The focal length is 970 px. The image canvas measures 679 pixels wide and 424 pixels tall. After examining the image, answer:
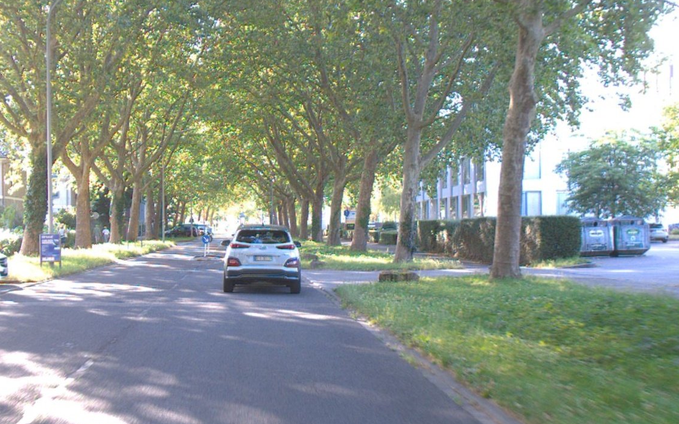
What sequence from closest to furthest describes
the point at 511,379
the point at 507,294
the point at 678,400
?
the point at 678,400
the point at 511,379
the point at 507,294

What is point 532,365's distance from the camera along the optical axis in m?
10.1

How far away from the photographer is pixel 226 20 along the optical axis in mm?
64036

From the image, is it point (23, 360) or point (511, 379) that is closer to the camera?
point (511, 379)

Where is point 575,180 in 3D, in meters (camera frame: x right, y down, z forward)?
(17.67, -2.25, 74.80)

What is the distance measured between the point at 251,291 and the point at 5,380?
13.8 metres

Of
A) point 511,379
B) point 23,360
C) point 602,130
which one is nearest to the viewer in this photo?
point 511,379

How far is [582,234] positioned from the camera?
136 feet

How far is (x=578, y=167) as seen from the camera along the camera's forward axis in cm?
7523

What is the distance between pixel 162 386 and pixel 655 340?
5.57 meters

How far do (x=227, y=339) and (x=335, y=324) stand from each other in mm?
2853

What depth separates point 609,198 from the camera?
72339 millimetres

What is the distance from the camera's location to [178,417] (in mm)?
7754

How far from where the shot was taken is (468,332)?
13291 mm

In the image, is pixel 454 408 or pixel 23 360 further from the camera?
pixel 23 360

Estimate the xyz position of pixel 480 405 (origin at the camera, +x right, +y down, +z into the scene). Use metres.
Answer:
(1.24, 1.64, 8.75)

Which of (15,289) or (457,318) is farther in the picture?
(15,289)

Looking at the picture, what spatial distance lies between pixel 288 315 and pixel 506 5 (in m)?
10.3

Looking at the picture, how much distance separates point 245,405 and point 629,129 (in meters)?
72.2

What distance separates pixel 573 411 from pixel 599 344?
10.5 feet

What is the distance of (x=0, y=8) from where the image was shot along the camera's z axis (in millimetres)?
30535

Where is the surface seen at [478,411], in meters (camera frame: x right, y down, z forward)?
(1.19, 1.63, 8.44)

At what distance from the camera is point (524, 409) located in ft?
26.8
